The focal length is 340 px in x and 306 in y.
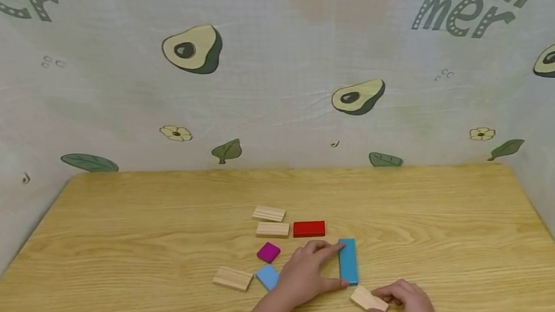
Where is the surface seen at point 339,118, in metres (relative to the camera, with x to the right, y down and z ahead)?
(0.118, -0.080, 0.650)

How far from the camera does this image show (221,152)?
76.6 centimetres

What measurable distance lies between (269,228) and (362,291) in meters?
0.216

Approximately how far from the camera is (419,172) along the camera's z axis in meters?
0.783

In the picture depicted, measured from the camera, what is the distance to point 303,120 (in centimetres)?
66.1

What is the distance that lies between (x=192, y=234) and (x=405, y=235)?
16.01 inches

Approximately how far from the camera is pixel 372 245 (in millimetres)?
651

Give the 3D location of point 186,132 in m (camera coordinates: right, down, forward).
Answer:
(-0.170, -0.053, 0.713)

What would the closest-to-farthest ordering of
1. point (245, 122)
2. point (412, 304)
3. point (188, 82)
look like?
point (412, 304) → point (188, 82) → point (245, 122)

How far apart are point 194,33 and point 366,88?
0.924 feet

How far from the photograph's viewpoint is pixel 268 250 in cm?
66.3

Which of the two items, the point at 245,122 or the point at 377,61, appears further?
the point at 245,122

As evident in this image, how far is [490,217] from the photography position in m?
0.665

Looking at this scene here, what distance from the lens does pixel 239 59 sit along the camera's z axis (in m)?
0.538

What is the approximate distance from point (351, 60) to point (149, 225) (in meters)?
0.512

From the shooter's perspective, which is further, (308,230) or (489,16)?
(308,230)

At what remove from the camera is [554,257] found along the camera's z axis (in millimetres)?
592

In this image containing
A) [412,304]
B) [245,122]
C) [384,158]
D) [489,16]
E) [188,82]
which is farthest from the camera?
[384,158]

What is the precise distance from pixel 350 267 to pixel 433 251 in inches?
6.56

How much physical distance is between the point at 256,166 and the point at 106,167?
318 millimetres

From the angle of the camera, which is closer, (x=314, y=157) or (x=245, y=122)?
(x=245, y=122)

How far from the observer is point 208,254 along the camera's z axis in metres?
0.675

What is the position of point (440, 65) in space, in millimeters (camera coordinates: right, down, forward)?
(268, -168, 520)
